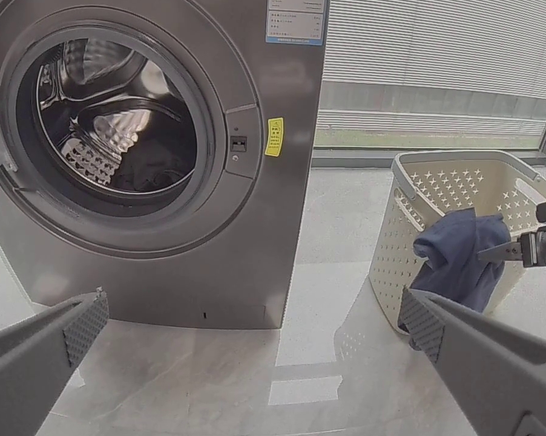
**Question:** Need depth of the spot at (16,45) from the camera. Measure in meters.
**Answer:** 0.288

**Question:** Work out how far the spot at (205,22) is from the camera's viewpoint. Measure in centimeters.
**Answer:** 29.7

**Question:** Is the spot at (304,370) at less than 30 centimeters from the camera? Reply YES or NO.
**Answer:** NO

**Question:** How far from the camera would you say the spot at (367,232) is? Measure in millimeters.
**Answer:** 996

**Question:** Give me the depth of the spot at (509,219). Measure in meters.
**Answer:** 0.723

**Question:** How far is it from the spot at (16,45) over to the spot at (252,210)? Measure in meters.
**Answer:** 0.411

